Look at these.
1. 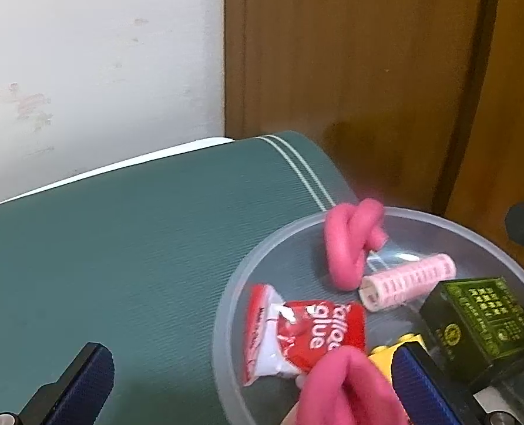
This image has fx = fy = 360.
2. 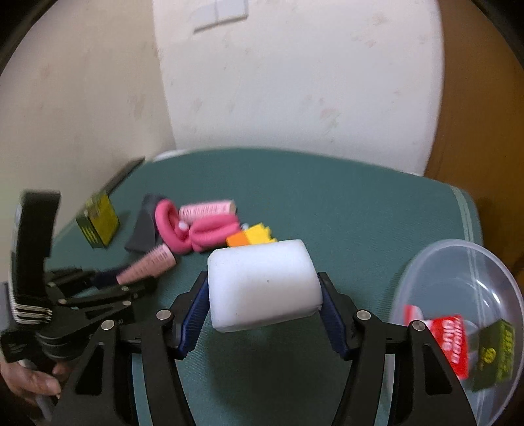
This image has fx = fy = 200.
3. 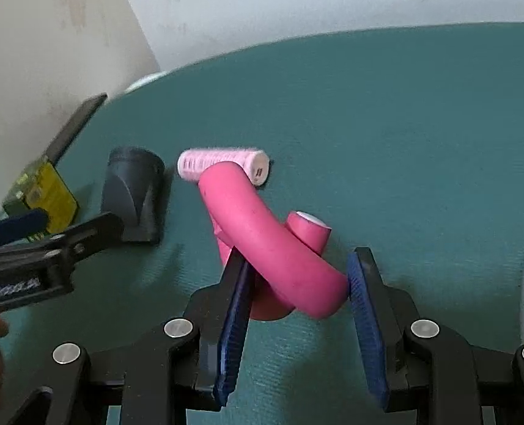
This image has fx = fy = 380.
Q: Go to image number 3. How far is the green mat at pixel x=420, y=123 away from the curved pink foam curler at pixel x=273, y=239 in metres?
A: 0.166
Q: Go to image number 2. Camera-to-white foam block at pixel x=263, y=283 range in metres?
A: 0.101
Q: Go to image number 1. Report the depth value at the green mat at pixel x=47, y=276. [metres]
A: 0.225
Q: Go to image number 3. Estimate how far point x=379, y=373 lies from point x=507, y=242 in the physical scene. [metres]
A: 0.135
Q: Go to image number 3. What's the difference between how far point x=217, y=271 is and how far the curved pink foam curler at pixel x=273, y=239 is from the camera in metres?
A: 0.127
